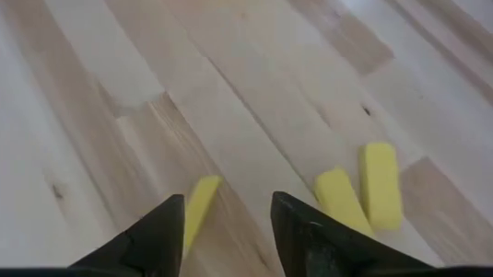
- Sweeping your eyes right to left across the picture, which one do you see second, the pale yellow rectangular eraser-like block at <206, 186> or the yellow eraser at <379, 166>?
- The pale yellow rectangular eraser-like block.
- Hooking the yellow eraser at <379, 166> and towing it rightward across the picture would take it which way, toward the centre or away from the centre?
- Away from the centre.
